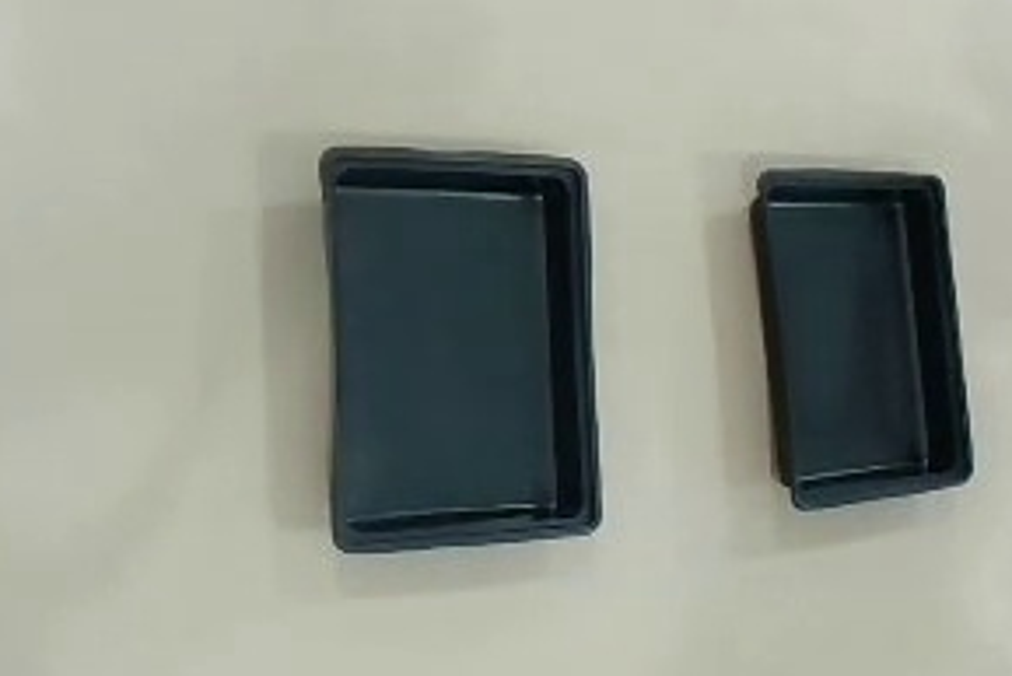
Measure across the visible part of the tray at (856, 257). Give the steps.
Physical size: about 19.3 cm
Edges: (847, 172), (878, 500)
Size in the image = sqrt((878 - 847)^2 + (500 - 172)^2) = 329 px
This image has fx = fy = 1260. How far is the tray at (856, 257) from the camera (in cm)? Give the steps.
Depth = focal length * physical size / size in the image = 1260 * 19.3 / 329 = 73.9 cm
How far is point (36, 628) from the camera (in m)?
0.542
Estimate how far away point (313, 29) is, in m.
0.588
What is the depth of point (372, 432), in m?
0.611
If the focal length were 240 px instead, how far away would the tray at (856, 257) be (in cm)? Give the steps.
Depth = focal length * physical size / size in the image = 240 * 19.3 / 329 = 14.1 cm
